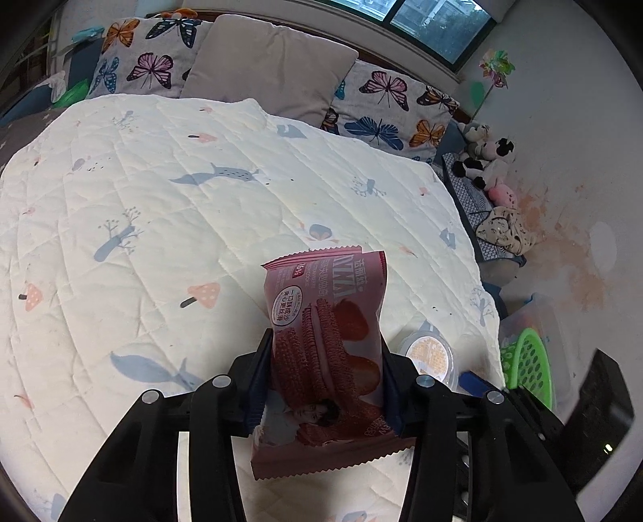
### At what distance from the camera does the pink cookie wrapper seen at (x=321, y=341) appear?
Approximately 91 mm.

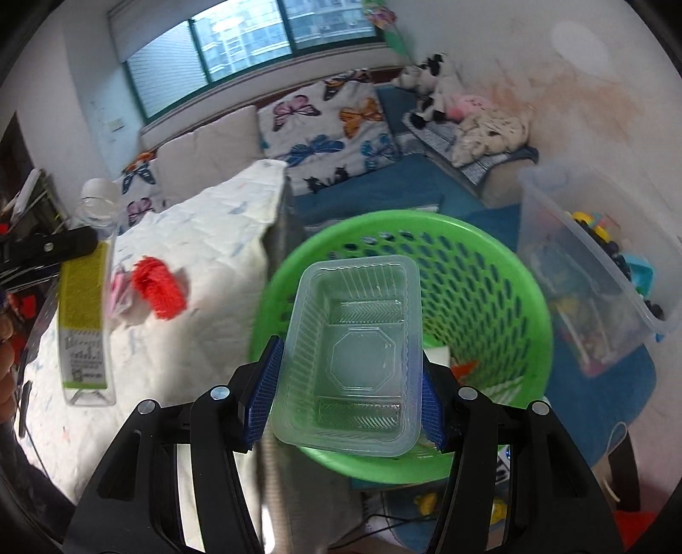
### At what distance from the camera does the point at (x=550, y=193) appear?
Approximately 449 mm.

